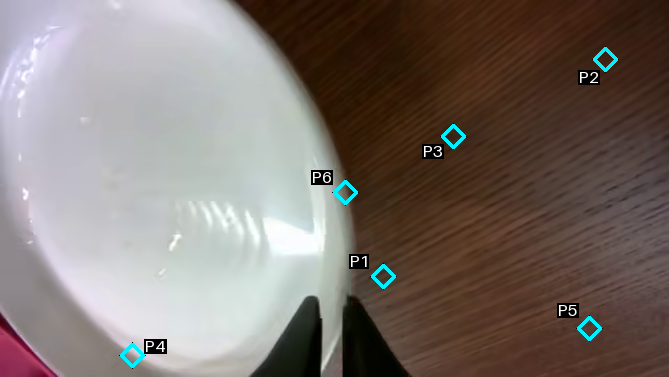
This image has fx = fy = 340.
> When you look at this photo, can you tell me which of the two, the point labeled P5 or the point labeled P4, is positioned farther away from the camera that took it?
point labeled P4
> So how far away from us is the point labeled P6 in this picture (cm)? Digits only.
13.9
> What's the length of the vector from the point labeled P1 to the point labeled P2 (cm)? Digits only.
11.3
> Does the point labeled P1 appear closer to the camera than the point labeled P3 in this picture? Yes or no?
No
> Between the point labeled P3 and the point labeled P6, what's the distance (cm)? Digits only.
4.7
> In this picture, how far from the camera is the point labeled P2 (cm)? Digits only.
11.3
